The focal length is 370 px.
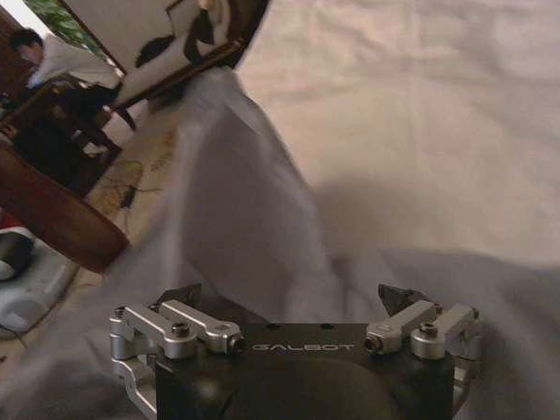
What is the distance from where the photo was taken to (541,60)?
34.4 cm

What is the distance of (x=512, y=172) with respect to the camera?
0.292 m

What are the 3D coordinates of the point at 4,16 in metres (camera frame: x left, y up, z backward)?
(3.034, 2.131, -3.954)

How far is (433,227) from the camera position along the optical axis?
0.293 m

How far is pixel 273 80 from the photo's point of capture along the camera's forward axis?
659 mm

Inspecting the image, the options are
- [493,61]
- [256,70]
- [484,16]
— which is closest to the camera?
[493,61]

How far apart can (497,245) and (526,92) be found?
0.164 metres

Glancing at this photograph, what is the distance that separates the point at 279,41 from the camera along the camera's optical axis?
81.9 centimetres

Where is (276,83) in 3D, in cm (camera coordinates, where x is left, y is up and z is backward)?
(0.6, 22.0, -64.2)

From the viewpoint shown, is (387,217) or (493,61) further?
(493,61)

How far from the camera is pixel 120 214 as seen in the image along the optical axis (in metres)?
2.397

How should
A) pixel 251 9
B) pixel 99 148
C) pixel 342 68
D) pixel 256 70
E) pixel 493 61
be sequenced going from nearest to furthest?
pixel 493 61, pixel 342 68, pixel 256 70, pixel 251 9, pixel 99 148

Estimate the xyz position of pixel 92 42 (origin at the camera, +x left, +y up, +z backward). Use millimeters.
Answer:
(2282, 2043, -4391)

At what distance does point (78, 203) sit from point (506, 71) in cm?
64.7

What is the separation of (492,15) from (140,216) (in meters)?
2.091

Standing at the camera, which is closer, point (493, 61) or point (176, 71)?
point (493, 61)

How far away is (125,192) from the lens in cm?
262.6

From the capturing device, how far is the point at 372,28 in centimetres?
58.3

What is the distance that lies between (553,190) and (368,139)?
0.174 metres

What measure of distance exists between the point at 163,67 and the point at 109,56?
1399 mm

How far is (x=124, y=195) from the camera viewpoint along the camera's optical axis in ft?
8.505

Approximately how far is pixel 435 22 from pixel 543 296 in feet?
1.329
